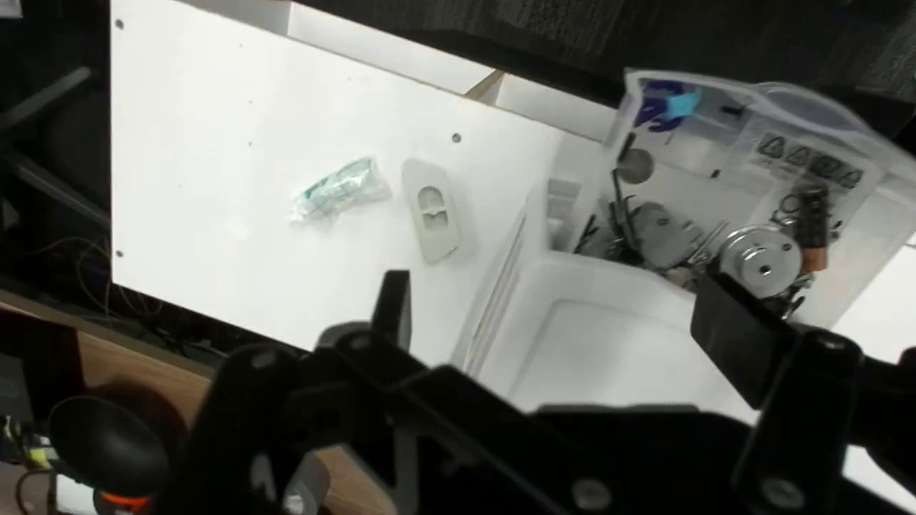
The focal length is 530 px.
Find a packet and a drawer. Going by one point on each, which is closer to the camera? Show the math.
Packet: pixel (342, 187), depth ≈ 45.0 cm
Drawer: pixel (687, 193), depth ≈ 30.3 cm
Comparison: 30.3 < 45.0
Answer: drawer
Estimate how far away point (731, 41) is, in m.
1.051
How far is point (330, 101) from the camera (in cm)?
43.2
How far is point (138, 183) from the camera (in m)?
0.494
